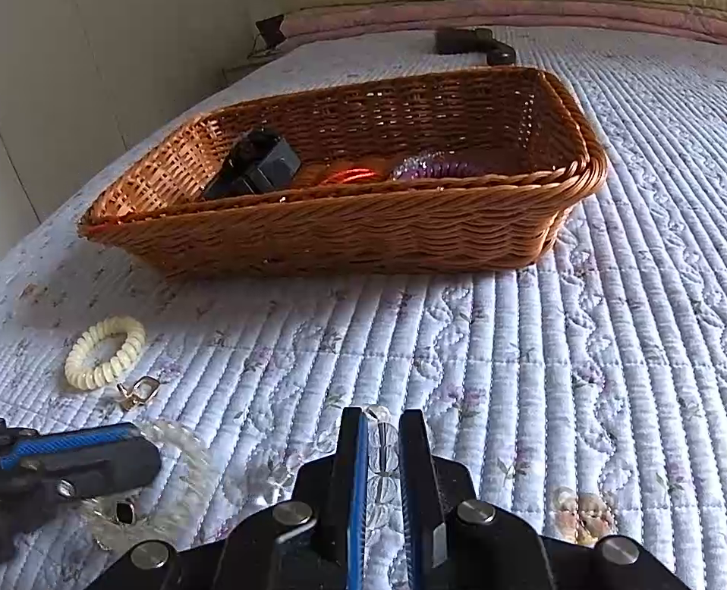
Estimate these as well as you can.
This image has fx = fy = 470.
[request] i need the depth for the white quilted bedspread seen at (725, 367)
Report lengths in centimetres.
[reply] approx. 15.3 centimetres
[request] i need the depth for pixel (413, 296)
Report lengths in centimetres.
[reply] approx. 22.6 centimetres
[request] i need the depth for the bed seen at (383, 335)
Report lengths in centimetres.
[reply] approx. 20.8 centimetres
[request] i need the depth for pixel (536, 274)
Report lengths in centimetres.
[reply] approx. 22.3 centimetres
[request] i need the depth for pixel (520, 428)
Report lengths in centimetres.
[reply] approx. 15.7 centimetres
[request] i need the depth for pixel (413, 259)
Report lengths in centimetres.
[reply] approx. 23.0 centimetres
